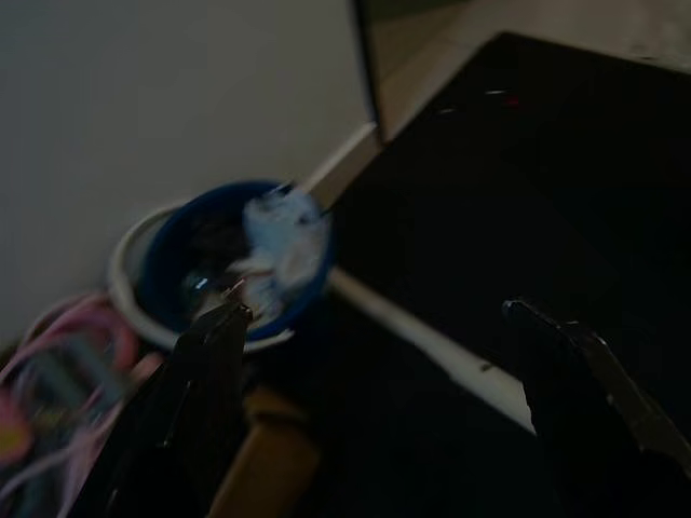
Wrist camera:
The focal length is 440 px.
Comparing point (171, 262) and point (342, 189), the smaller distance from the camera belongs to point (171, 262).
The real-world distance between point (416, 350) and point (491, 210) is approximately 13.6in.
In camera coordinates, point (491, 210) has a depth of 37.4in.
